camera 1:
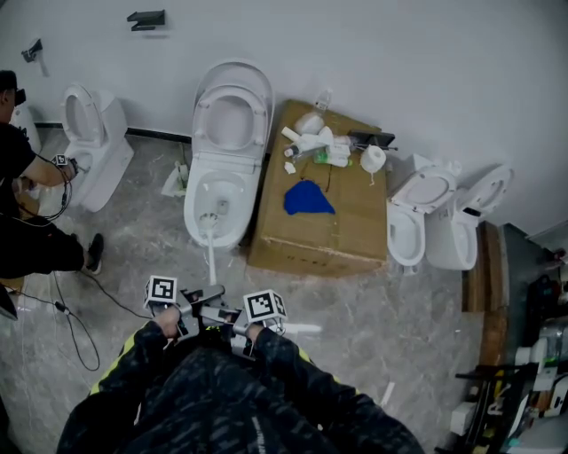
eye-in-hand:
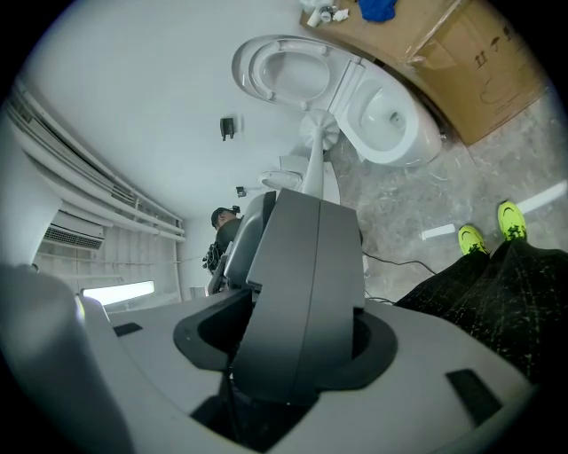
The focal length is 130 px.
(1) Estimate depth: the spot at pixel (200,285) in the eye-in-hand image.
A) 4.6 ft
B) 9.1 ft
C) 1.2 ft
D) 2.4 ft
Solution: B
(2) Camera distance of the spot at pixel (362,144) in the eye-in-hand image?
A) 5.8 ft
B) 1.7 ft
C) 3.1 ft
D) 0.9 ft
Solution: B
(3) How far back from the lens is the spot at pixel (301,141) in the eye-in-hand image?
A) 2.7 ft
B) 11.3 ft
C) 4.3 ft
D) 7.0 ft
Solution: C
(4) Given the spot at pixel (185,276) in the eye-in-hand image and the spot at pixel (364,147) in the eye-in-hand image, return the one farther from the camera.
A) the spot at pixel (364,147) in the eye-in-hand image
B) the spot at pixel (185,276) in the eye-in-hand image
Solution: B
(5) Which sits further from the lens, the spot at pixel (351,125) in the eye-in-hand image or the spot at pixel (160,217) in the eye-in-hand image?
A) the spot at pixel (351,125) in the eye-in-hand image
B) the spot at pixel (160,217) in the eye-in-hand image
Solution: B
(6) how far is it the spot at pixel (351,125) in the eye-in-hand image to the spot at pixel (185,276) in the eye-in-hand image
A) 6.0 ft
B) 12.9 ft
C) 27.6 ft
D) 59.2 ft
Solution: B
